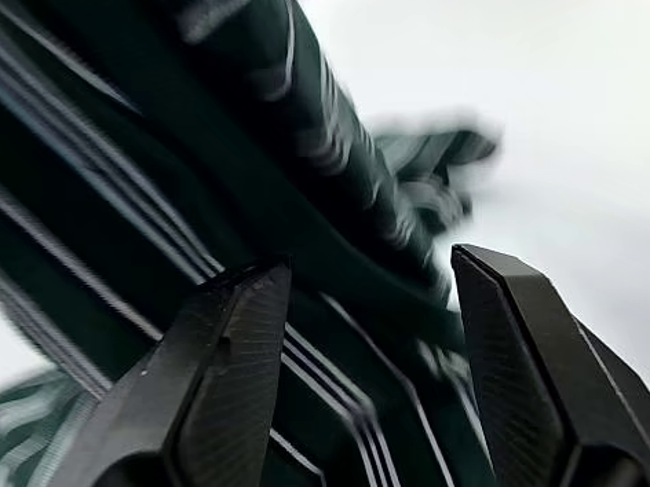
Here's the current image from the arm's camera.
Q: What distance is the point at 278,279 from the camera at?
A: Maybe 8.9 cm.
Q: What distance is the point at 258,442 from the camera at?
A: Maybe 7.7 cm.
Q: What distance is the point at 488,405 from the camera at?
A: Maybe 7.6 cm.
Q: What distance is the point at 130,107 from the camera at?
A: Maybe 9.1 cm.
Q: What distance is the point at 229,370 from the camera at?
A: Maybe 6.5 cm.
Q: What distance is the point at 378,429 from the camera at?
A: Maybe 14.9 cm.
